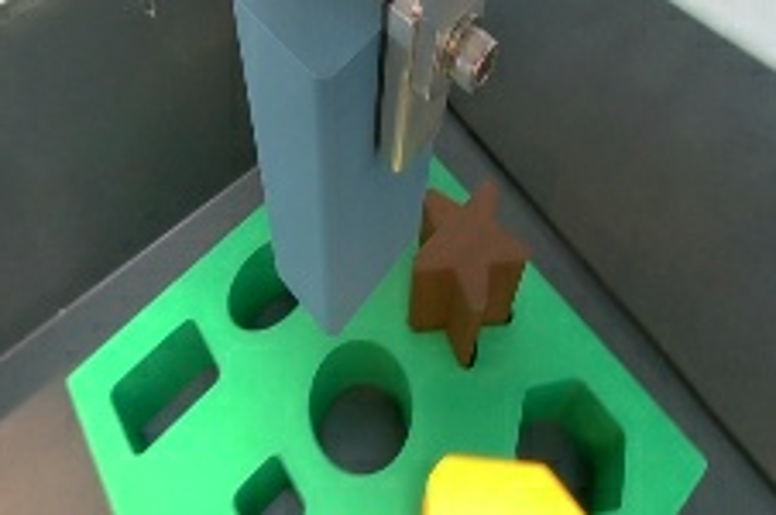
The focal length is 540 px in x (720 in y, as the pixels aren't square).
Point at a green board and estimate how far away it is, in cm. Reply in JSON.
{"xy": [194, 492], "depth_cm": 25.9}
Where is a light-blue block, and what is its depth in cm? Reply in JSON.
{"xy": [310, 12], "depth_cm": 11.3}
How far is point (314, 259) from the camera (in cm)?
15.8
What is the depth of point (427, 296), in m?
0.26
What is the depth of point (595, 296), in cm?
34.0
